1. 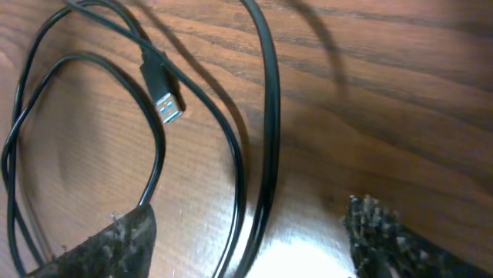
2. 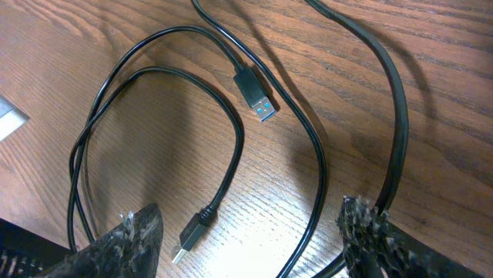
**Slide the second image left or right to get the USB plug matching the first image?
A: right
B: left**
B: left

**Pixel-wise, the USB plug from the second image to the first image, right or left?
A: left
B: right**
A: left

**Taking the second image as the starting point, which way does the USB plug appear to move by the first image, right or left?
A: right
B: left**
B: left

